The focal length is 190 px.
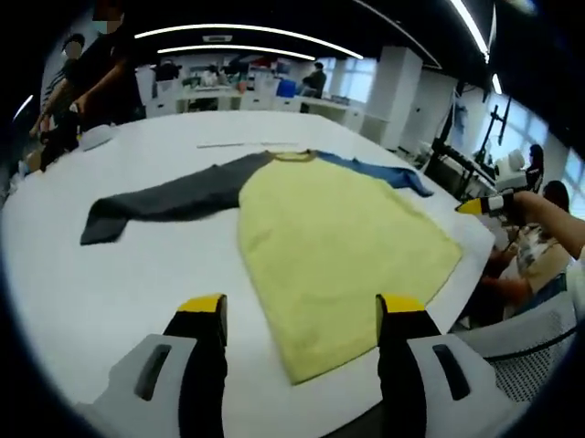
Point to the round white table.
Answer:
[110, 291]

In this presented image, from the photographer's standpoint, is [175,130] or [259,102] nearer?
[175,130]

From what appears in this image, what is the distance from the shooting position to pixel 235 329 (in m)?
0.147

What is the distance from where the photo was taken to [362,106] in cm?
400.9

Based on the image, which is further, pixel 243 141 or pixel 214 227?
pixel 243 141

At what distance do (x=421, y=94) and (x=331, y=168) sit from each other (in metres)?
4.837

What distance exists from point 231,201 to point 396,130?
4378 millimetres

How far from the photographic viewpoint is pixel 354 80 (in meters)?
4.171

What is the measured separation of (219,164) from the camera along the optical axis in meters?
0.378

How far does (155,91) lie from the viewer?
1.413 meters

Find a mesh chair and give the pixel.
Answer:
(540,338)

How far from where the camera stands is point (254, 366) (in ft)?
0.404

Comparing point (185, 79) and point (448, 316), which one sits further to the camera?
point (185, 79)

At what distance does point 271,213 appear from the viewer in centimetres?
27.9

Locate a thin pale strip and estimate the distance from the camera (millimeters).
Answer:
[237, 144], 492 millimeters

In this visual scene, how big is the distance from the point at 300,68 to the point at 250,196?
5903 millimetres

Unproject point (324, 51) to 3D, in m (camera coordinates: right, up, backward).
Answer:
(0.716, 4.826, -4.158)

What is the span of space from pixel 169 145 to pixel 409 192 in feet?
2.220

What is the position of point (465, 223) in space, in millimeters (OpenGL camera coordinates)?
(464, -22, -398)

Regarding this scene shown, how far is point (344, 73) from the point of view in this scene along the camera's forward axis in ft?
14.315
